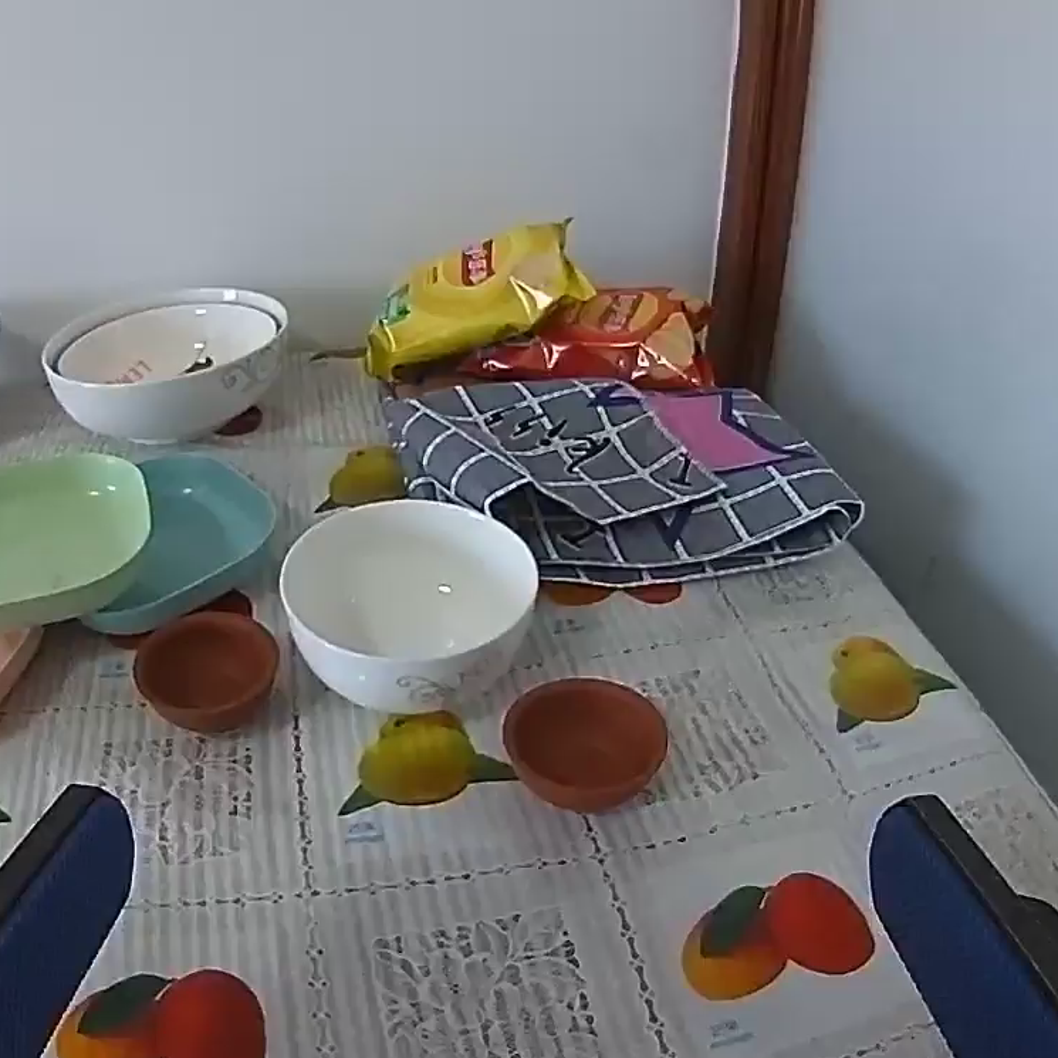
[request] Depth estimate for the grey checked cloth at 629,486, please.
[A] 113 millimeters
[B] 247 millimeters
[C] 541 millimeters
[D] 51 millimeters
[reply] C
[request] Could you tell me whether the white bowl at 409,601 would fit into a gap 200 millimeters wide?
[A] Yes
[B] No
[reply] A
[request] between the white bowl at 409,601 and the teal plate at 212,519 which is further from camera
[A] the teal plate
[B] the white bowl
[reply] A
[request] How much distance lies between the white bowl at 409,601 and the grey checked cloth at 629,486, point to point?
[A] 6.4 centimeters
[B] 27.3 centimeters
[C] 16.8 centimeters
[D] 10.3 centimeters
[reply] C
